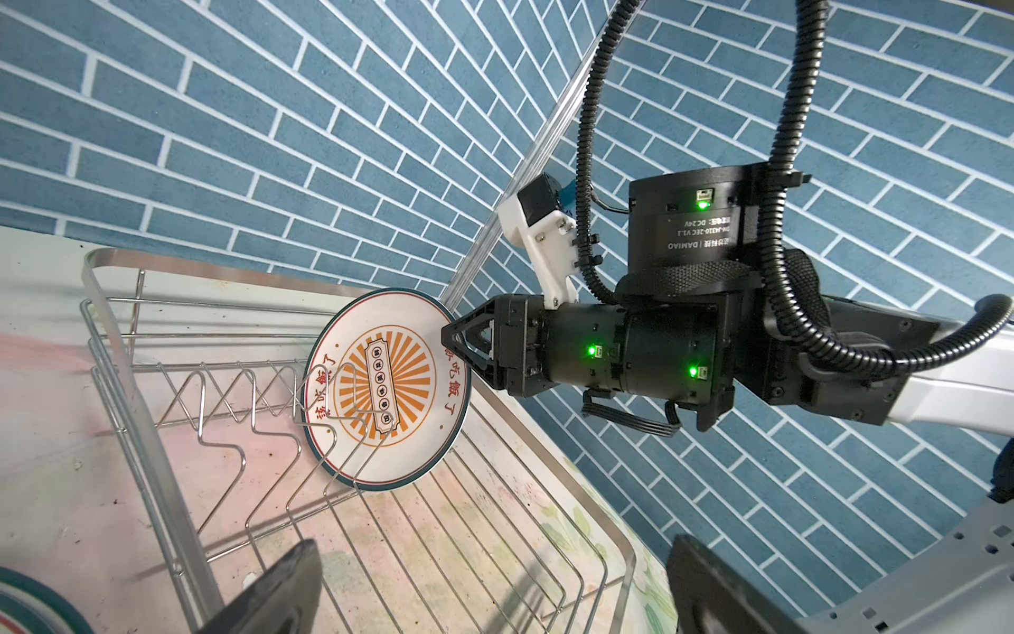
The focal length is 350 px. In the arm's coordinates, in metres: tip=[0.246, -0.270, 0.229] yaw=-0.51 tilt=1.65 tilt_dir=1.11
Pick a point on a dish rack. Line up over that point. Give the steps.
Dish rack: pixel (491, 547)
Spot straight below the gripper: below the picture
Offset right in the picture ≈ 0.148 m
Offset up in the picture ≈ 0.226 m
Picture right, in the arm's axes = (cos(yaw), sin(yaw)) = (cos(-0.51), sin(-0.51)) = (0.873, -0.488)
Picture up, in the arm's axes = (-sin(yaw), cos(yaw)) = (0.488, 0.873)
Move = offset right * picture right + offset up * picture up = 0.148 * (0.873, -0.488) + 0.226 * (0.488, 0.873) = (0.239, 0.125) m
New position = tip + move = (0.246, -0.270) + (0.239, 0.125) = (0.485, -0.145) m
Length of the move = sqrt(0.239^2 + 0.125^2) = 0.270 m
Already lined up (within 0.02 m)? 0.270 >= 0.02, so no
